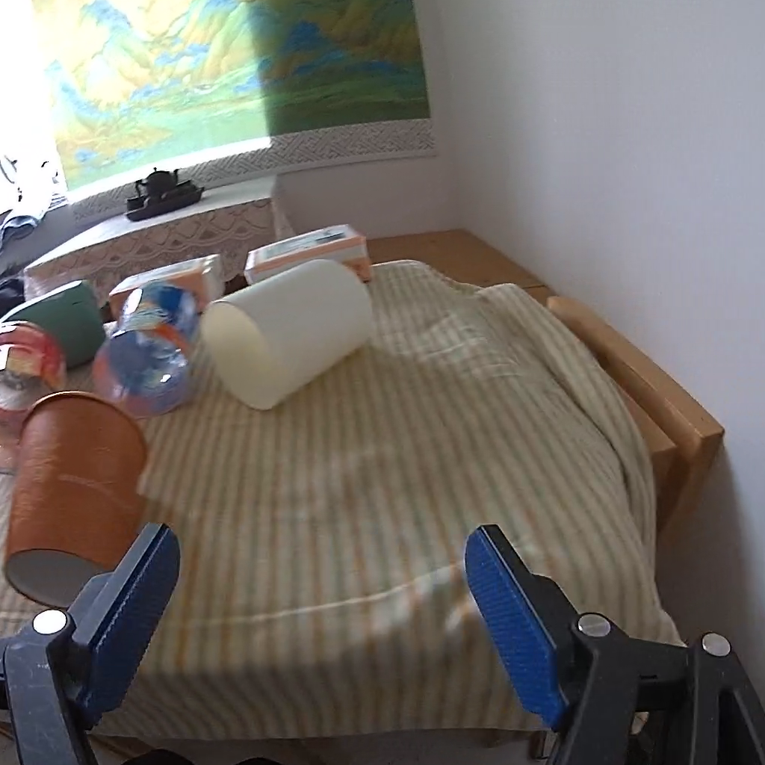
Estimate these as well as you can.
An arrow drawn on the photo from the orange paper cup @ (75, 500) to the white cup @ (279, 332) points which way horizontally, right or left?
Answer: right
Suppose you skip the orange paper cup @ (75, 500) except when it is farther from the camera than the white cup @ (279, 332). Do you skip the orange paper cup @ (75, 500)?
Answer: yes
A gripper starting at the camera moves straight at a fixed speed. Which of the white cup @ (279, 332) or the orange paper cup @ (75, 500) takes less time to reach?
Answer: the orange paper cup
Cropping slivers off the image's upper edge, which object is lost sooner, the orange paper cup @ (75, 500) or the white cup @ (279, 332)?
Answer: the white cup
